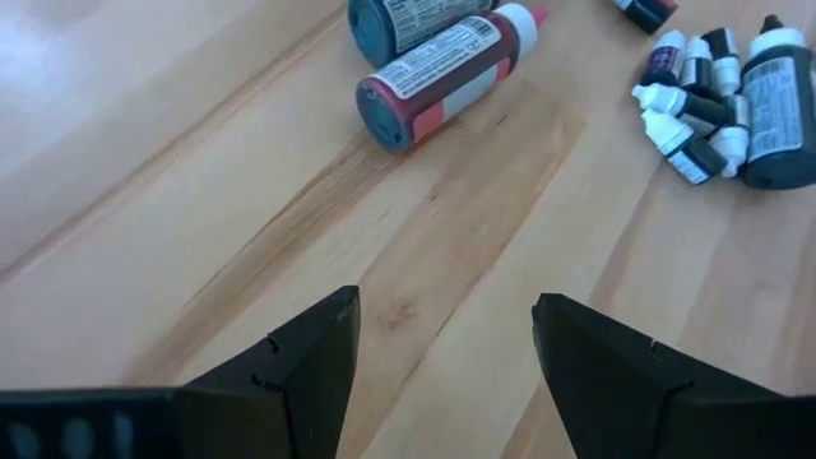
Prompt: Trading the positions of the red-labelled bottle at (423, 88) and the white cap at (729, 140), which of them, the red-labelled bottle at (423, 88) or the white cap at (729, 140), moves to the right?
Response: the red-labelled bottle

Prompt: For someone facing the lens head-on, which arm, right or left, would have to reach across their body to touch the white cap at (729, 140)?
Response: right

